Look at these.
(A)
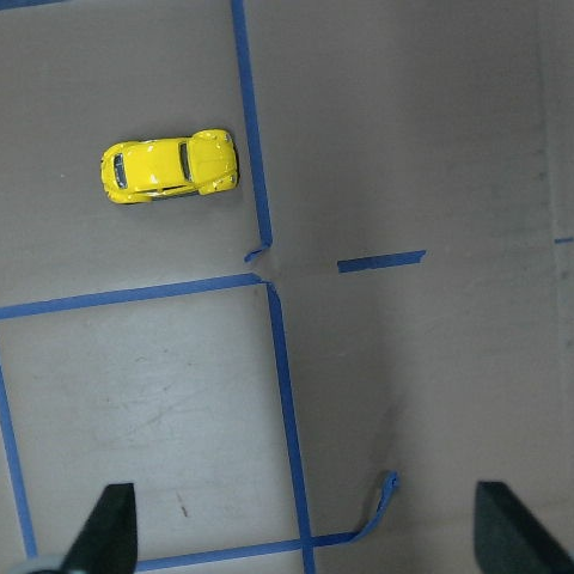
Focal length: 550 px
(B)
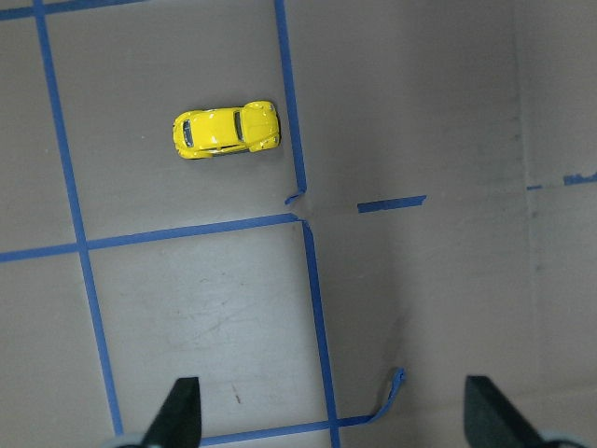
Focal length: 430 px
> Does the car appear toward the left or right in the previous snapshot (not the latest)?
left
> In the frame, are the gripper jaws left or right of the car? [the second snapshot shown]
right
